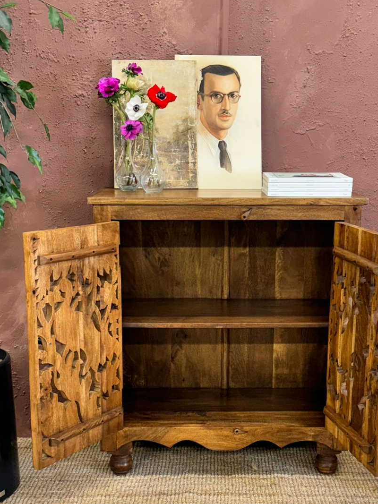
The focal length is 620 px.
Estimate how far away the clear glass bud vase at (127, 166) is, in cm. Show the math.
Edges: (127, 140), (127, 191)
Physical span ≈ 18.6 cm
Span in the image = 191 − 140 = 51 px
Depth = focal length × physical span / span in the image = 620 × 18.6 / 51 = 226.1 cm
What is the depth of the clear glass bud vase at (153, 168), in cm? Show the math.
Edges: (154, 107), (153, 193)
Physical span ≈ 30.7 cm
Span in the image = √((154 − 153)² + (193 − 107)²) = 86 px
Depth = focal length × physical span / span in the image = 620 × 30.7 / 86 = 221.3 cm
